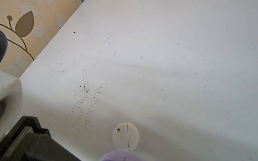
Measured from the camera, the closer of pixel (229, 70) and pixel (241, 149) is pixel (241, 149).
Measured from the camera, the closer of pixel (147, 26) and the white case located at (126, 136) is the white case located at (126, 136).
Measured from the camera, the closer of pixel (40, 138) and pixel (257, 155) is pixel (40, 138).
Measured from the camera, the closer of pixel (179, 60) and pixel (178, 128) is pixel (178, 128).
